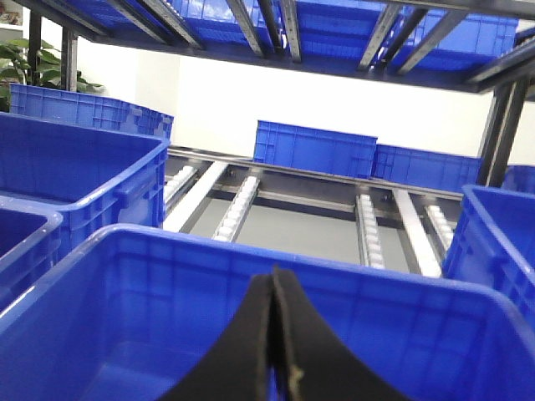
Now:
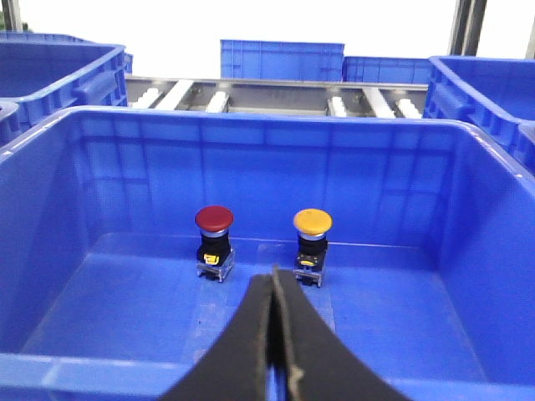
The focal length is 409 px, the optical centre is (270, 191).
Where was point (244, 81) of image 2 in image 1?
[276, 168]
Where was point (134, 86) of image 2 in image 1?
[171, 161]
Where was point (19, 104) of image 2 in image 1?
[63, 214]
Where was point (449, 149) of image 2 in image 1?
[480, 315]
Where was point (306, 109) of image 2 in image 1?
[334, 201]
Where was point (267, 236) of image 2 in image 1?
hidden
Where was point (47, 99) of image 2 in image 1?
[89, 206]
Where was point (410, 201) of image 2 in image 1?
[435, 358]
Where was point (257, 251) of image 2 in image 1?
hidden
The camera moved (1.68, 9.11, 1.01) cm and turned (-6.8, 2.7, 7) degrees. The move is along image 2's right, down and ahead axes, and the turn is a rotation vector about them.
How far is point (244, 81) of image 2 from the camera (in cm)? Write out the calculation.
Same point in image 1: (276, 168)
Lens distortion: small
Without the rotation = (276, 168) rotated by (6.8, -2.7, -7) degrees = (251, 119)
Shift in y = 119 - 81 = 38 px
Pixels from centre = 119 - 191 = -72 px
Depth = (focal length * move down - pixels from centre * move ahead) / shift = (409 * 9.11 - (-72) * 1.01) / 38 = (3725.99 - (-72.72)) / 38 = 3798.71 / 38 = 100.0 cm
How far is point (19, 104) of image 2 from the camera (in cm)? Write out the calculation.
Same point in image 1: (63, 214)
Lens distortion: small
Without the rotation = (63, 214) rotated by (6.8, -2.7, -7) degrees = (40, 192)
Shift in y = 192 - 104 = 88 px
Pixels from centre = 192 - 191 = 1 px
Depth = (focal length * move down - pixels from centre * move ahead) / shift = (409 * 9.11 - 1 * 1.01) / 88 = (3725.99 - 1.01) / 88 = 3724.98 / 88 = 42.3 cm
